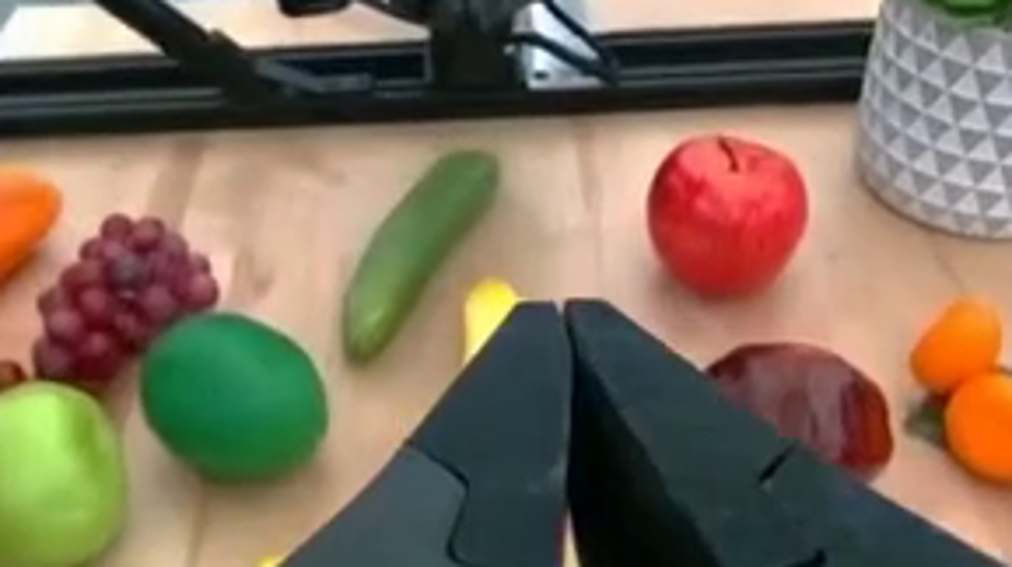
Is the 6 inches opening of the gripper too small for the fruit located at (726,201)? Reply YES or NO. -> NO.
Compared to the pear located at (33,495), which way vertically is the fruit located at (726,201) in the image, down or up? -> Up.
Going by the photo, to move the pear to where the fruit located at (726,201) is, would you go right or left? -> Right.
